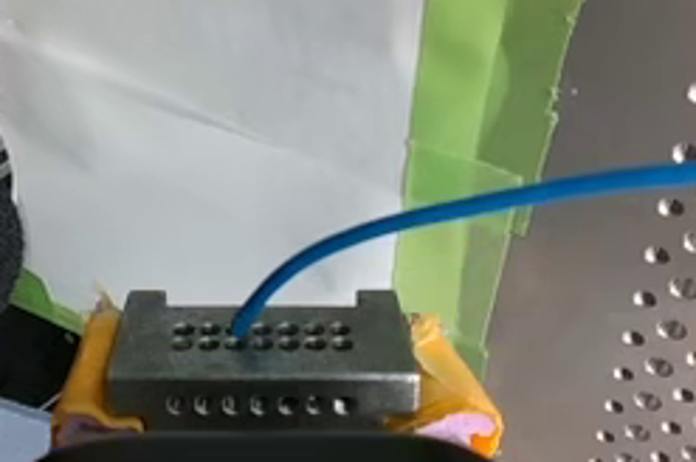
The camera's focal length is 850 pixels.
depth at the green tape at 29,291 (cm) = 55
